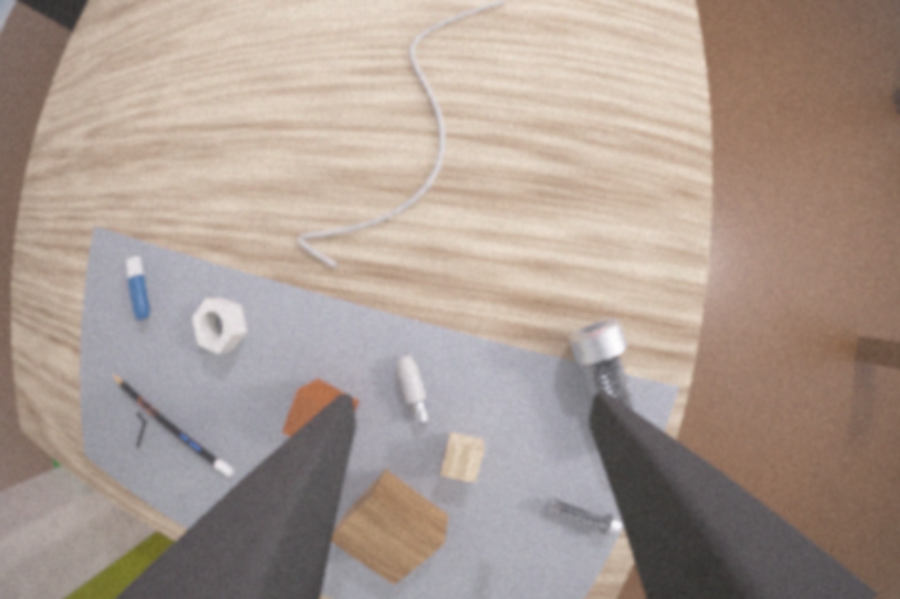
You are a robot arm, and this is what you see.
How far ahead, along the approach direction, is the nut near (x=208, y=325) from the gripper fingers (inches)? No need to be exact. 4 inches
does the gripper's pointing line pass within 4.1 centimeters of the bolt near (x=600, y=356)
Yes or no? No
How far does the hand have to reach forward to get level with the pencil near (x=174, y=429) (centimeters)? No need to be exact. 9 centimeters
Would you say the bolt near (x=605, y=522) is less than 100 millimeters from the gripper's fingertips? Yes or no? No
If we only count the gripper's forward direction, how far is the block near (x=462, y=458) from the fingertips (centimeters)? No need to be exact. 6 centimeters
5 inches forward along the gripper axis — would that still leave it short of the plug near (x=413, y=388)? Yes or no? No
